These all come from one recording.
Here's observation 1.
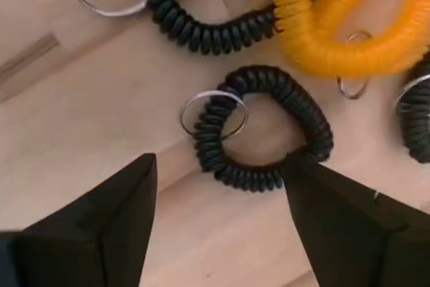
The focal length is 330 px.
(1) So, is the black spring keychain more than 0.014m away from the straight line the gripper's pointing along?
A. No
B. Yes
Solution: B.
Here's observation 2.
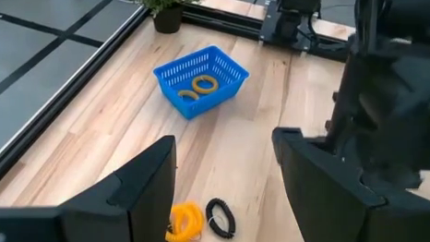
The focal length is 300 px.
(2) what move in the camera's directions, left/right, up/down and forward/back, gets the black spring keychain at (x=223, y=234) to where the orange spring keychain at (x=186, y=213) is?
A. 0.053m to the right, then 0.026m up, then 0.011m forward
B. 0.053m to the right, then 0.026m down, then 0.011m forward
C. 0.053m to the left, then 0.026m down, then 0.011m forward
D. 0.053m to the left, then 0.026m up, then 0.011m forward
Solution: D.
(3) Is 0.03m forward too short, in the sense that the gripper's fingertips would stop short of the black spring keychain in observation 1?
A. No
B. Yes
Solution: A.
